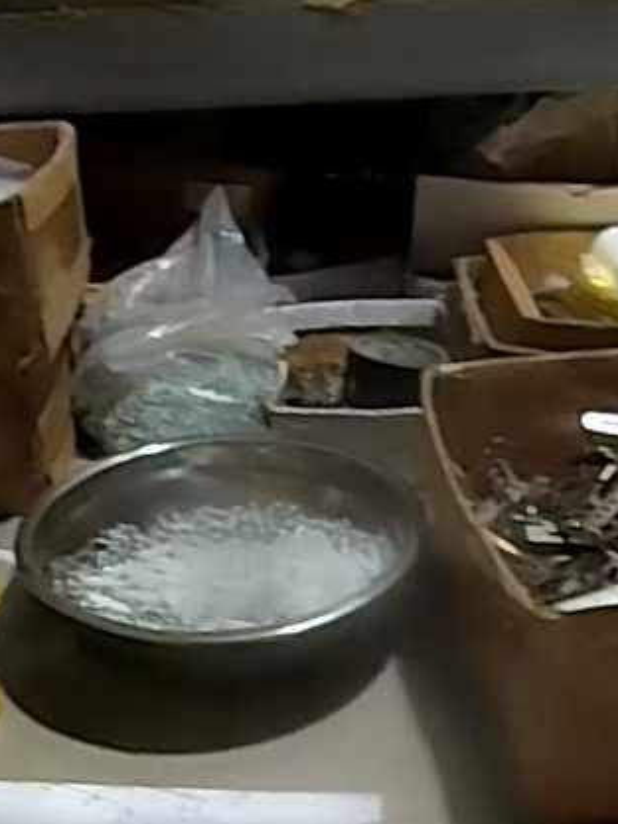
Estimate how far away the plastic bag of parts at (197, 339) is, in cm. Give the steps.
Opposite edges: (212, 190), (210, 437)
Actual span ≈ 20.7 cm
Span in the image = √((212 - 210)² + (437 - 190)²) = 247 px
Focal length ≈ 1150 px
Depth = focal length × actual span / span in the image = 1150 × 20.7 / 247 = 96.4 cm
